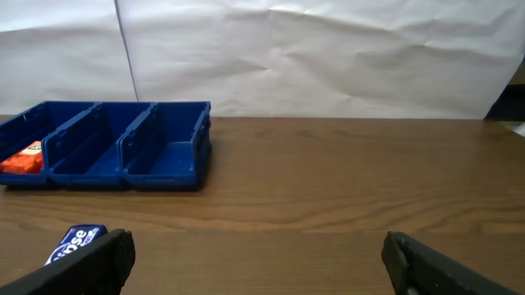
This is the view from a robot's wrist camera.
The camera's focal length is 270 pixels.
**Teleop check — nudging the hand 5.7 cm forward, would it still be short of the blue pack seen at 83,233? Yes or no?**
Yes.

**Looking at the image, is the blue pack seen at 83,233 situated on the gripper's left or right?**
Left.

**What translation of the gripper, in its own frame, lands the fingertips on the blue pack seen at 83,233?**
Left: 19.3 cm, down: 14.0 cm, forward: 13.1 cm.

